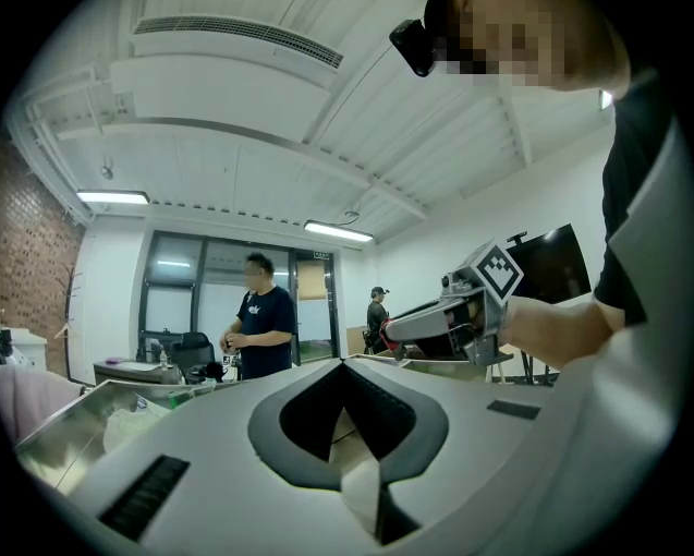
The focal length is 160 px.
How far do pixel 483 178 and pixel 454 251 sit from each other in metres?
1.281

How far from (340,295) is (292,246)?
4.627 feet

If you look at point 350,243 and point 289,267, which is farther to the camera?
point 350,243

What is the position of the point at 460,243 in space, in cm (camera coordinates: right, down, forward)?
(178.4, -54.0, 226.7)

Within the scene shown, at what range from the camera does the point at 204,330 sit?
2.028 meters

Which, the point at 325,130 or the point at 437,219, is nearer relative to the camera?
the point at 325,130

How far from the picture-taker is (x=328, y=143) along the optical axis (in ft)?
4.884

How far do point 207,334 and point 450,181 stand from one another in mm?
4449

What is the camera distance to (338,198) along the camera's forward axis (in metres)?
2.428

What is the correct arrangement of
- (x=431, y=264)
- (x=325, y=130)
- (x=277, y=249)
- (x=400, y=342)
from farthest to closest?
(x=277, y=249) > (x=431, y=264) > (x=325, y=130) > (x=400, y=342)

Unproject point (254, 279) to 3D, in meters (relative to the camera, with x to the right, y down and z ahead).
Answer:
(-0.625, 0.012, 1.024)

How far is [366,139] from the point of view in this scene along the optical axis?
1463mm

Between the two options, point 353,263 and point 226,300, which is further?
point 353,263

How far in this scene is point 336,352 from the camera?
3.323 metres

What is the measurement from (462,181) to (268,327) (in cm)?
312.1

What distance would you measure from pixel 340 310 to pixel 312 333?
748 mm

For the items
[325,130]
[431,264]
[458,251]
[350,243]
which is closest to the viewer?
[325,130]

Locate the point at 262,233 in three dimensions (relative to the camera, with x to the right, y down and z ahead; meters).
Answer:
(-1.533, -0.798, 2.719)

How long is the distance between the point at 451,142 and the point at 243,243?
349.6 cm

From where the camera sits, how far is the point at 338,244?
3.553 m

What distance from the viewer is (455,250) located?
7.634 ft

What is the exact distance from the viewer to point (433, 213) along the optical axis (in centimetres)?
264.1

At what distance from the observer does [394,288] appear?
3276mm
